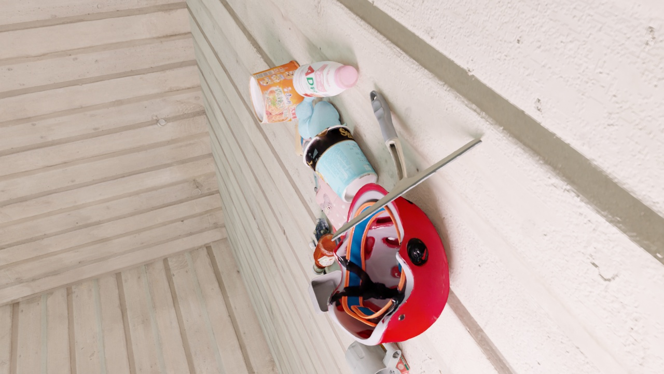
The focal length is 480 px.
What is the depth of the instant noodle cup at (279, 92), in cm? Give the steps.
Edges: (291, 60), (291, 121)
Physical span ~ 14.8 cm
Span in pixels = 121 - 60 = 61 px
Distance from the camera = focal length * physical span / span in pixels = 480 * 14.8 / 61 = 116.5 cm
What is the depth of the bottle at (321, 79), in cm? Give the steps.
Edges: (292, 78), (358, 78)
Physical span ~ 12.6 cm
Span in pixels = 358 - 292 = 66 px
Distance from the camera = focal length * physical span / span in pixels = 480 * 12.6 / 66 = 91.6 cm
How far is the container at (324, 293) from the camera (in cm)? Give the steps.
Edges: (336, 270), (318, 313)
Physical span ~ 12.3 cm
Span in pixels = sqrt((336 - 318)**2 + (313 - 270)**2) = 47 px
Distance from the camera = focal length * physical span / span in pixels = 480 * 12.3 / 47 = 125.6 cm
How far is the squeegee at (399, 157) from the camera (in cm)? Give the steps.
Edges: (331, 239), (480, 139)
Physical span ~ 27.1 cm
Span in pixels = sqrt((480 - 331)**2 + (239 - 139)**2) = 179 px
Distance from the camera = focal length * physical span / span in pixels = 480 * 27.1 / 179 = 72.7 cm
